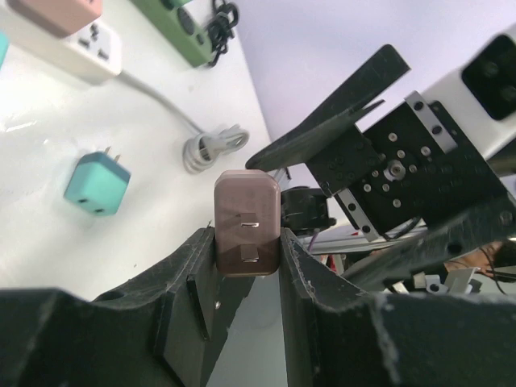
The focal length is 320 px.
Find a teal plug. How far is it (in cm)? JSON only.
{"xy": [99, 181], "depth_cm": 27.2}
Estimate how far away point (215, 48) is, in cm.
54.7
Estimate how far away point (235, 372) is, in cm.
46.3
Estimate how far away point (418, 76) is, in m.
0.670
